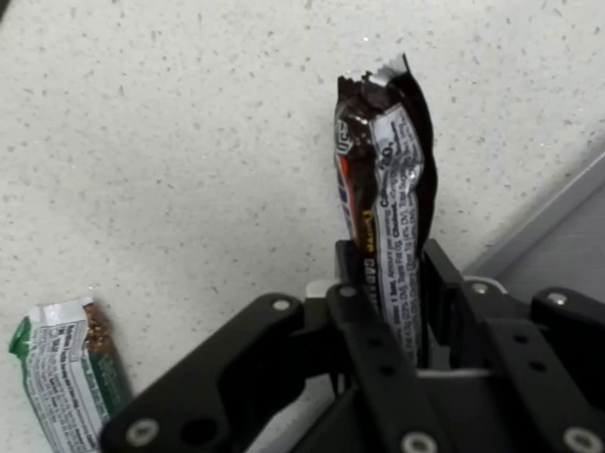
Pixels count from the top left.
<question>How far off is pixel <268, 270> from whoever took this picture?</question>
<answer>22.8 centimeters</answer>
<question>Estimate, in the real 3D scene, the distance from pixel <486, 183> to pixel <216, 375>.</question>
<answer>16.1 centimeters</answer>
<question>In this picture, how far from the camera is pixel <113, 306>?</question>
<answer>24.0 centimeters</answer>
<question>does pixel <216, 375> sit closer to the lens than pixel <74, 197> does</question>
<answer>yes</answer>
